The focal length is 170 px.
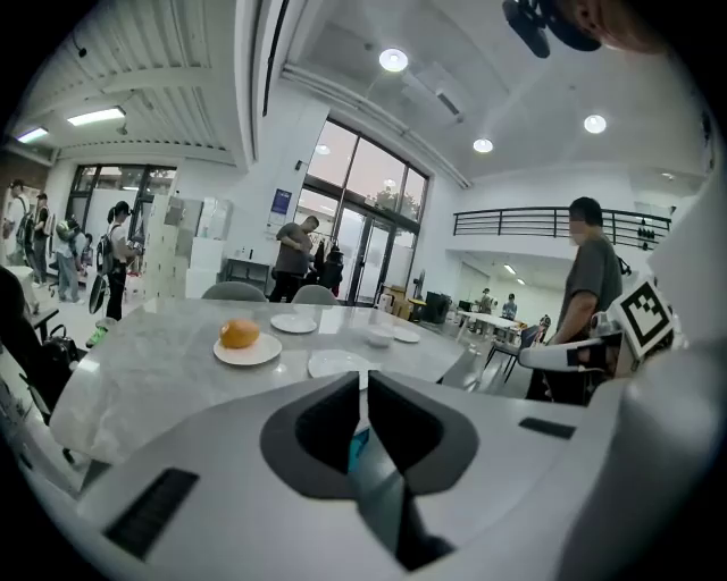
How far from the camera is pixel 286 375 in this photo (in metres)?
0.30

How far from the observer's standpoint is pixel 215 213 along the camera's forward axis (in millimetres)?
2067

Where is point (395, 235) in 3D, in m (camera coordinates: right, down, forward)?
(0.896, -1.489, 4.679)

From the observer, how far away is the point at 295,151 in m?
2.76

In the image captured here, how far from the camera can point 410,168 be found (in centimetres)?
454.0

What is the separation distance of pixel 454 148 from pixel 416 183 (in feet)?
5.15

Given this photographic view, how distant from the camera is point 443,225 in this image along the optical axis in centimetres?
509.2

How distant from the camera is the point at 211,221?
206.2 cm

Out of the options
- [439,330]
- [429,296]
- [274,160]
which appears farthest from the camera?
[429,296]

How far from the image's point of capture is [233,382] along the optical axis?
0.23 metres

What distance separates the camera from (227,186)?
2.29 metres

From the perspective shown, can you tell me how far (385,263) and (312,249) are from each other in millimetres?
2074

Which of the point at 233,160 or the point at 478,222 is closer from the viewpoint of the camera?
the point at 233,160

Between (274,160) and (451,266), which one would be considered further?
(451,266)

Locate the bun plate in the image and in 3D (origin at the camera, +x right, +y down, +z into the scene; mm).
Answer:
[248, 351], at (-268, 147, 339)

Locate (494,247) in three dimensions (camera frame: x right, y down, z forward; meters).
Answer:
(3.710, -1.141, 4.118)

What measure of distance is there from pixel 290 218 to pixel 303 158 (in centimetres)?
132.3

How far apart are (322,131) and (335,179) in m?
1.18
